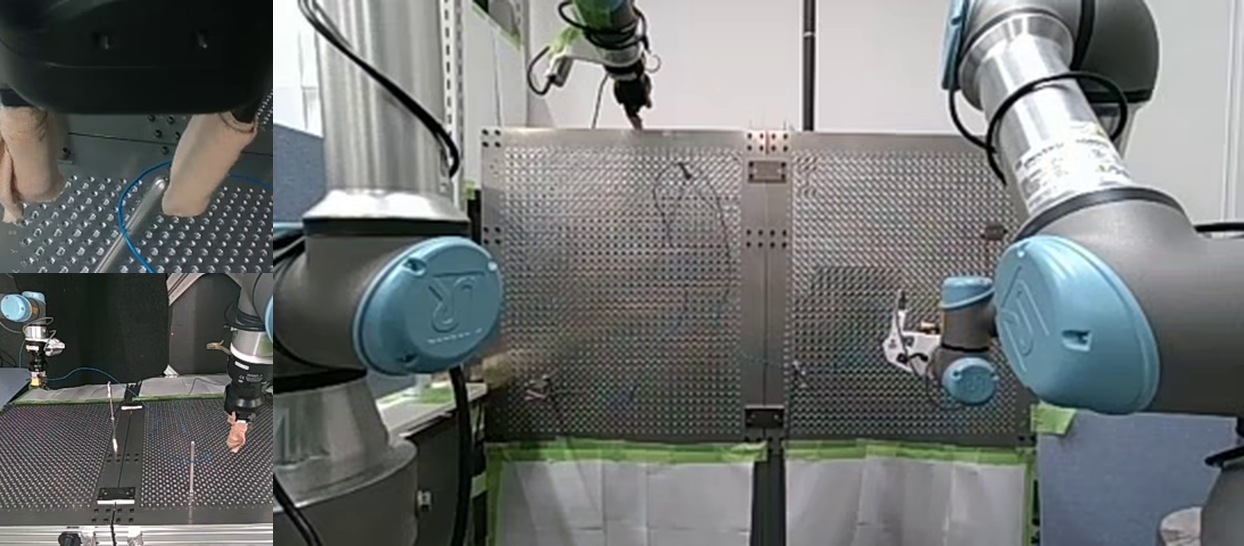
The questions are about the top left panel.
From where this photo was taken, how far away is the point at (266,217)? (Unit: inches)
22
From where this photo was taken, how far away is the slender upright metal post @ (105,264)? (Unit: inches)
14
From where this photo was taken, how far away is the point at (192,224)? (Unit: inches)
20
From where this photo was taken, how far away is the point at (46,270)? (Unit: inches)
15
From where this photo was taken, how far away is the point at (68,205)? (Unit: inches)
18
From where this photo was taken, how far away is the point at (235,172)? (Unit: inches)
24
